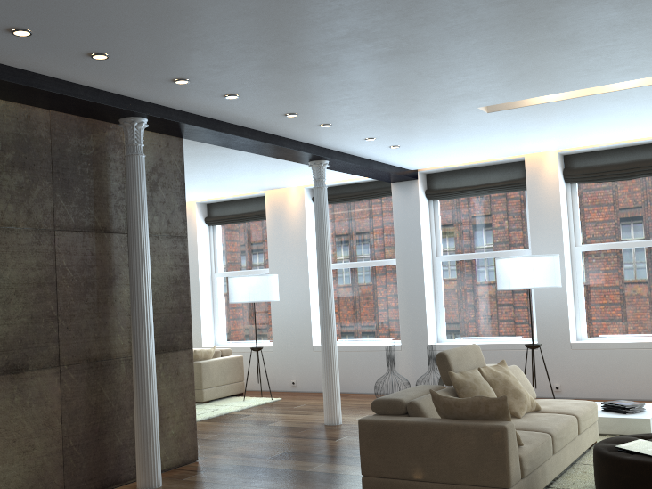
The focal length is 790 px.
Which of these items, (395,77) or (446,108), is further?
(446,108)

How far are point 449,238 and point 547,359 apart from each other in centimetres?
210

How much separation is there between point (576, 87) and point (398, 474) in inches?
138

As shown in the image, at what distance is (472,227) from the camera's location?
10.7 m

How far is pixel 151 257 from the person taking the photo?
6.64m

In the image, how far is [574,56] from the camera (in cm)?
566

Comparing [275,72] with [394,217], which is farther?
[394,217]

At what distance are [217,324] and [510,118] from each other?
6.70 m

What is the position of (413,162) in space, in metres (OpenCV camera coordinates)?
(1.09, -1.02, 9.93)

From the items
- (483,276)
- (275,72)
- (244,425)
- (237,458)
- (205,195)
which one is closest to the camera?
(275,72)

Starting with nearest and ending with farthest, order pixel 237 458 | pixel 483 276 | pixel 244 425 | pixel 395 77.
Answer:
pixel 395 77 → pixel 237 458 → pixel 244 425 → pixel 483 276

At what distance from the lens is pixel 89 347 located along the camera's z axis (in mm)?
5947

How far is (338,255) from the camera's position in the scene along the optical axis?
1172cm

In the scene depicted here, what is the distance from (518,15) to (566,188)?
226 inches

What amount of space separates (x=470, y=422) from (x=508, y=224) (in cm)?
593

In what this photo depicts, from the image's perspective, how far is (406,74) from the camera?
5.83 m

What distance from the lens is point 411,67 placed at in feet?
18.5

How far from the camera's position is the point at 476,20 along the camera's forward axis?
4.76m

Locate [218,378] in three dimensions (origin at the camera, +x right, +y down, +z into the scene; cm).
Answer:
(-150, 187, 1094)

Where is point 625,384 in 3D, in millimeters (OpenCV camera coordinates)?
(3485, 1631, 9383)

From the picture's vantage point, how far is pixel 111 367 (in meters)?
6.14

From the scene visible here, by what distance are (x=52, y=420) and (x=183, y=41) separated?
286cm

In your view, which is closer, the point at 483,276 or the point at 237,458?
the point at 237,458
